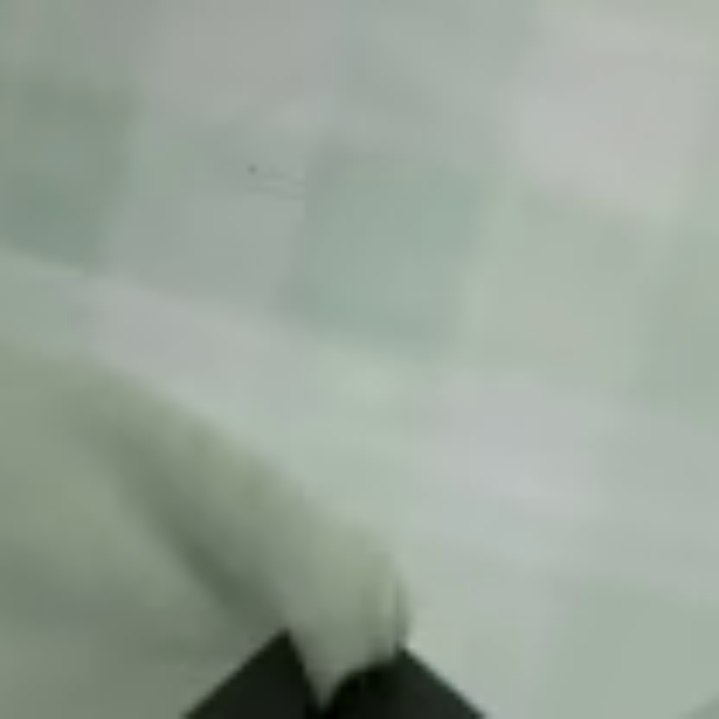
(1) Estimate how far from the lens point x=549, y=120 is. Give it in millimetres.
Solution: Roughly 340 millimetres.
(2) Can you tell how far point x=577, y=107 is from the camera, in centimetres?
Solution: Roughly 34.0 centimetres.
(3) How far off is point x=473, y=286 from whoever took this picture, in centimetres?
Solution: Somewhere near 34.3 centimetres.
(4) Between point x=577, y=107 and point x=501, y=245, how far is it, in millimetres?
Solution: Approximately 33 millimetres.
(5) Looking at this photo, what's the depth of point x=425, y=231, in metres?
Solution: About 0.343 metres.
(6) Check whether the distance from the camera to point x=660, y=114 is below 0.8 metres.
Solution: Yes.
